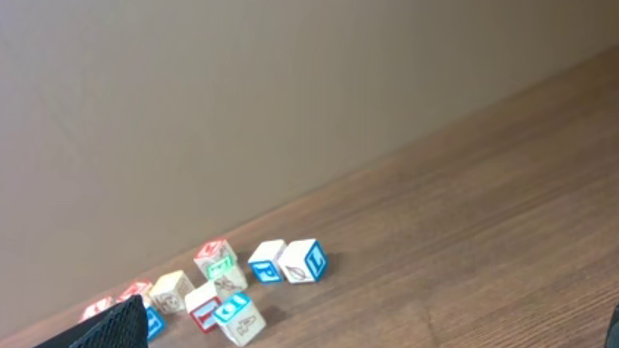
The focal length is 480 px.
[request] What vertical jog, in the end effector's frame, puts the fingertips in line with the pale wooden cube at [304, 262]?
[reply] down by 0.211 meters
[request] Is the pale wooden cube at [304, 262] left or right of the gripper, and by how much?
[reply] left by 0.071 meters
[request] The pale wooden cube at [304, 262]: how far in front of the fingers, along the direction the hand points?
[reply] ~0.294 meters
